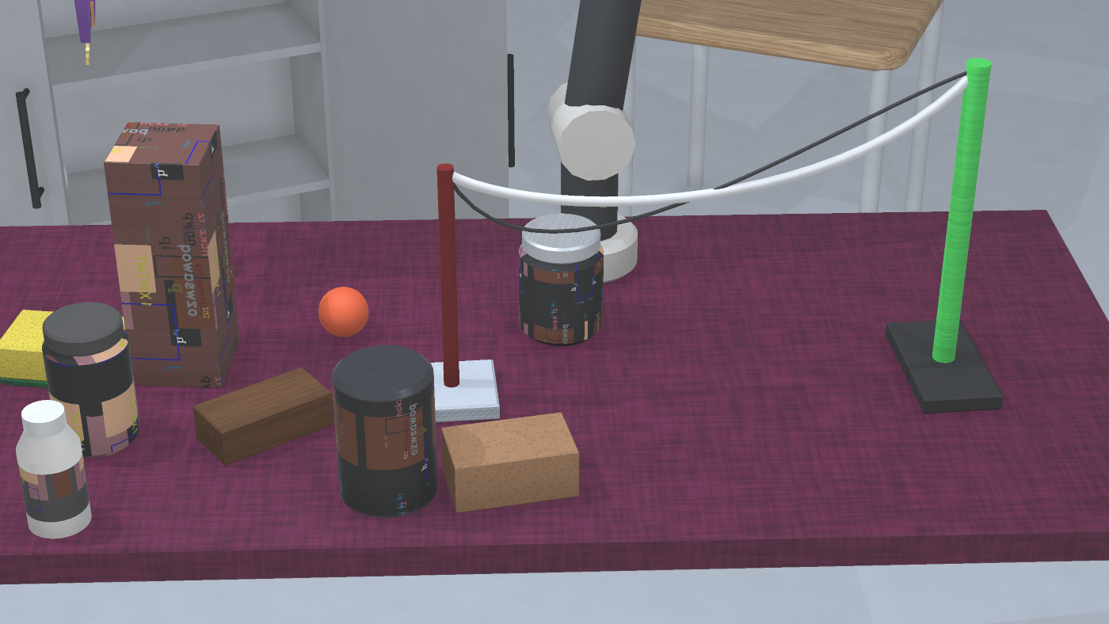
1. depth from camera for the block near (263, 416)
Round it.
5 ft
2. I want to know how far pixel (358, 211) is from the camera. Round it.
9 ft
3. Based on this photo, what's the distance between the ball near (343, 311) and pixel (358, 211)? Round it.
4 ft
4. I'd like the distance from the camera to the box near (509, 462). Round it.
5 ft
5. For pixel (443, 465) and pixel (40, 135), which is farther from the camera?
pixel (40, 135)
6. Can you tell how far pixel (326, 384) is from the camera? Round it.
5 ft
7. Camera distance of the ball near (343, 311)? Round it.
5 ft
8. At what distance from the camera does pixel (1038, 311) appear? Round it.
6 ft
